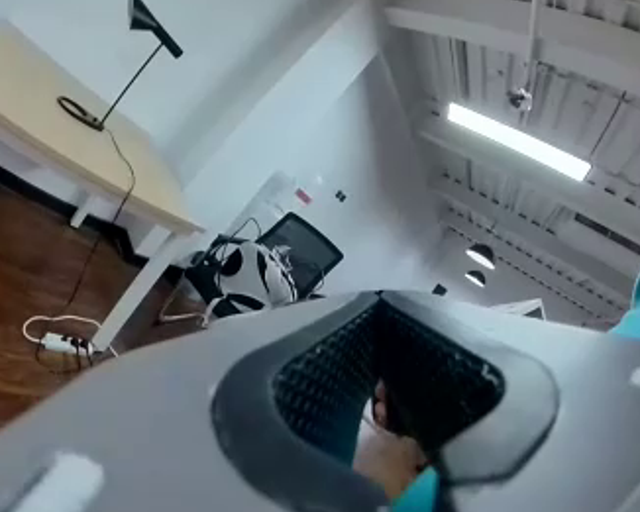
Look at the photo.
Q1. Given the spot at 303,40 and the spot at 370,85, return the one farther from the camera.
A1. the spot at 370,85

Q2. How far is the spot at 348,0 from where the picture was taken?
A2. about 5.9 feet

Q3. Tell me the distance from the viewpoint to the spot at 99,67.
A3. about 4.1 feet

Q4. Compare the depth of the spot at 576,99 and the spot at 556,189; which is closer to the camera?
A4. the spot at 576,99

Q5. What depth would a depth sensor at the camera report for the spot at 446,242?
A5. about 16.9 feet

